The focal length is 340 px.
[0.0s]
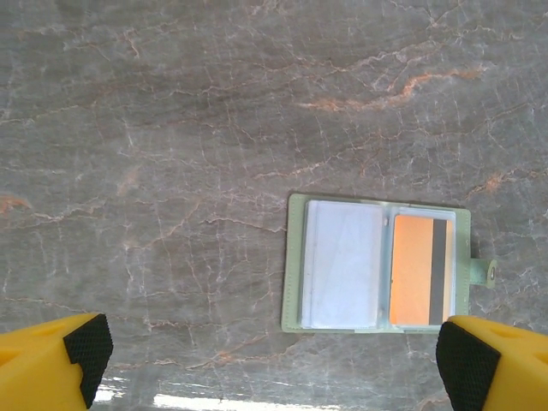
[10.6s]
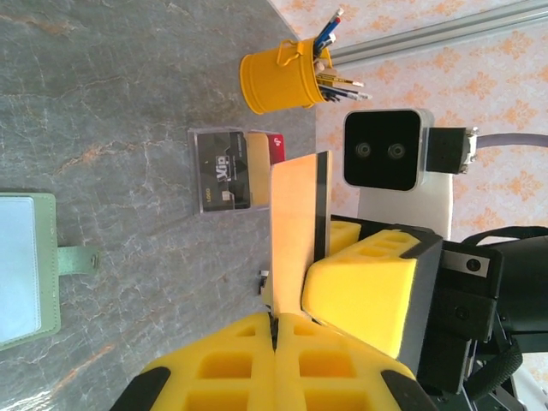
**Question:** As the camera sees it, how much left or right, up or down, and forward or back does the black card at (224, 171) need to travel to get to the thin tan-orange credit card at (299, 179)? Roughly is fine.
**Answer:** 0.06 m right / 0.03 m down / 0.30 m back

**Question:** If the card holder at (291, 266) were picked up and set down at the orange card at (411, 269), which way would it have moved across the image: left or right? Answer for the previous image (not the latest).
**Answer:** right

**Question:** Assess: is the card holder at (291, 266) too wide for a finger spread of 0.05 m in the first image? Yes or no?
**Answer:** yes

